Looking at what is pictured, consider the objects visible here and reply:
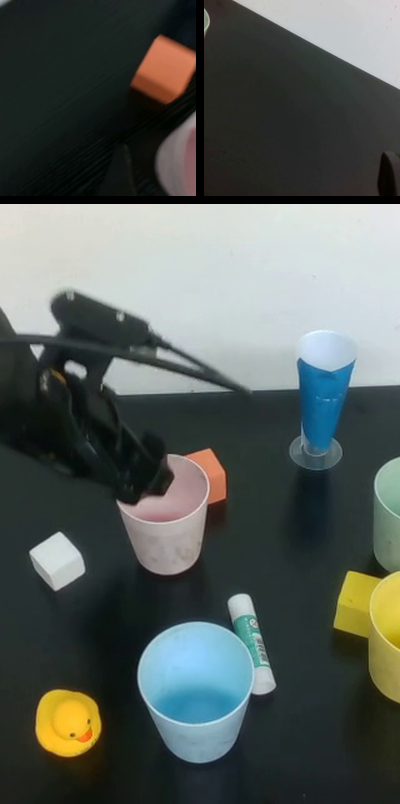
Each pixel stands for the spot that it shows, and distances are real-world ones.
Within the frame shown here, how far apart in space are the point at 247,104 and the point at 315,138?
0.114 m

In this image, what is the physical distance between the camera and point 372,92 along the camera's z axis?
54.6 centimetres

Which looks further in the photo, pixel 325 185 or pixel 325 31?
pixel 325 31

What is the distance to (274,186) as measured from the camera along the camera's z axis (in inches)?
11.51

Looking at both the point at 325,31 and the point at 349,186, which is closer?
the point at 349,186

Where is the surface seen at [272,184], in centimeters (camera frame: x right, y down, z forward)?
(-3.5, 10.3, 29.3)

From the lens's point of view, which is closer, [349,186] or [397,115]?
[349,186]

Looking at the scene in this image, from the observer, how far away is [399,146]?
1.513 feet

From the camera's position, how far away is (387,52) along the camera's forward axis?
0.567 m

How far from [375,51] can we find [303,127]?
0.293 meters

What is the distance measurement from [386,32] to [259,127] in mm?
361

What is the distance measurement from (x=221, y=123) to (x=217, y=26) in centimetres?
20.8

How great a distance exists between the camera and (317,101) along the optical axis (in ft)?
1.423

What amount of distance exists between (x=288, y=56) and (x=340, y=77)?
0.123 meters

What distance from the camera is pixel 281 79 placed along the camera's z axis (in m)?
0.426

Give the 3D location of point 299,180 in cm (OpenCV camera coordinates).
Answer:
(-0.3, 10.6, 31.3)

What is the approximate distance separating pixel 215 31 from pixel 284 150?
0.245m

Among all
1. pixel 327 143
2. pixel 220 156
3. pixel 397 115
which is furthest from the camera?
pixel 397 115

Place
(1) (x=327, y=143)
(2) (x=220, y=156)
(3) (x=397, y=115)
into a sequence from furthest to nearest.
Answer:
(3) (x=397, y=115) → (1) (x=327, y=143) → (2) (x=220, y=156)

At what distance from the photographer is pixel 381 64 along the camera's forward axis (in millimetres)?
588

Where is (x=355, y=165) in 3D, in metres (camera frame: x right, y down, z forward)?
(0.082, 0.103, 0.378)

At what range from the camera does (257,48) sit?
1.488ft

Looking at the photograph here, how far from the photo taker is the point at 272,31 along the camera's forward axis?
51.6 cm
